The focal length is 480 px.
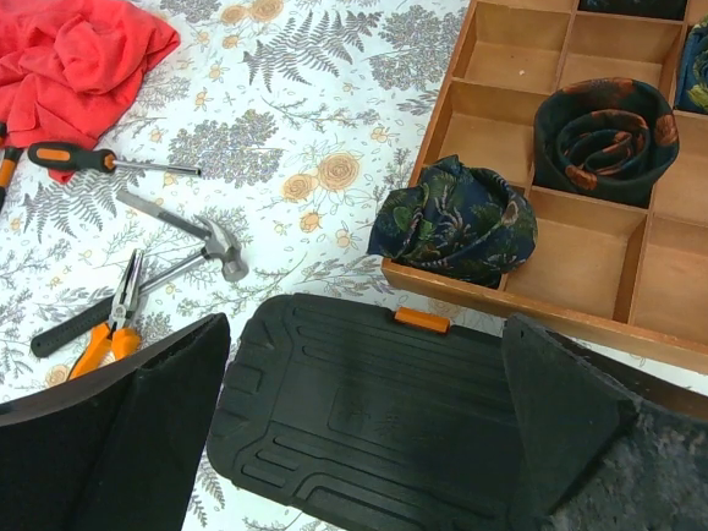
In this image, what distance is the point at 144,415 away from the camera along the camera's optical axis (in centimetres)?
9.4

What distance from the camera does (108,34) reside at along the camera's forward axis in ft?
1.68

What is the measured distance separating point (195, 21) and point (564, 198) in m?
0.47

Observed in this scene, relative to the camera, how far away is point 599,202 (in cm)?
33.2

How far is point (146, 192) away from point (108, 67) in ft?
0.46

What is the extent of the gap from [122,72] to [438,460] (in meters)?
0.49

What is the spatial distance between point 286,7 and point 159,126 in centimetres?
19.3

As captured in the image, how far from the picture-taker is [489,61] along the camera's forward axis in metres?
0.44

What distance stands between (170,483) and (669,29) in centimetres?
45.4

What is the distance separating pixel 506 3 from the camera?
1.474ft

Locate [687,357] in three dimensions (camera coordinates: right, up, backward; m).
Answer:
(0.219, -0.060, -0.305)

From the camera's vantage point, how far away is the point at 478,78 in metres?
0.43

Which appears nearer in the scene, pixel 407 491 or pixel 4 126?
pixel 407 491

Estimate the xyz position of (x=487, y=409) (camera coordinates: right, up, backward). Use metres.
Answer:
(0.082, -0.088, -0.291)

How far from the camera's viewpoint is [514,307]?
33.1 cm

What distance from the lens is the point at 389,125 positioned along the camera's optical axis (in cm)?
45.0

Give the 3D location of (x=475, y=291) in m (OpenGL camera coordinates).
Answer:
(0.085, -0.018, -0.333)

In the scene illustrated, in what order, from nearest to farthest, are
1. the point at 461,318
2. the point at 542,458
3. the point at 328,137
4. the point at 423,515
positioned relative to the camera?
the point at 542,458 < the point at 423,515 < the point at 461,318 < the point at 328,137

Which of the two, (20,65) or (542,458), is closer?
(542,458)

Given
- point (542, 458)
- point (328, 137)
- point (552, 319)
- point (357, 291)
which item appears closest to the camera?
point (542, 458)

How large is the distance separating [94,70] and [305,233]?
0.961ft

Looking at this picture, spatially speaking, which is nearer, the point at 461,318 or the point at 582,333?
the point at 582,333

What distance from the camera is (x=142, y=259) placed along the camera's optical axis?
46.0cm
